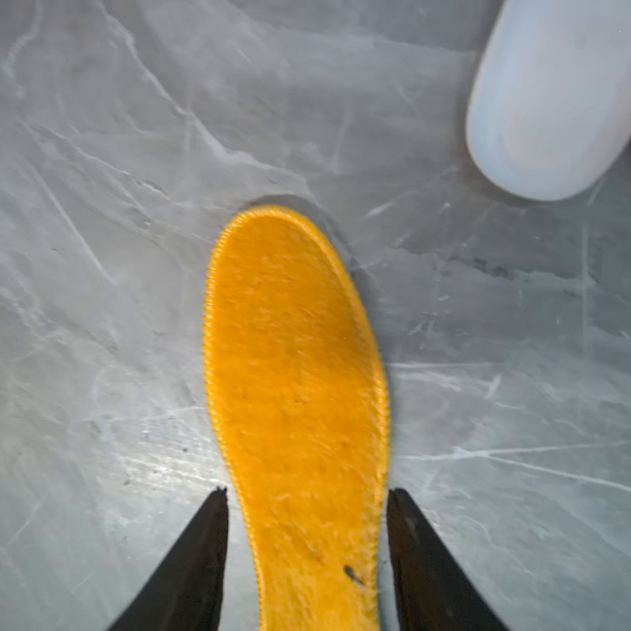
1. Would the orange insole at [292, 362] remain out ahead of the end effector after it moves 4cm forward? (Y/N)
Y.
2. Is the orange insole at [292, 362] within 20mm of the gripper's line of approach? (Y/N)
Y.
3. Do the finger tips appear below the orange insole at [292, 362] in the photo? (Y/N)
Y.
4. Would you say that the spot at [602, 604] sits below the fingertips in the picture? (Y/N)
Y.
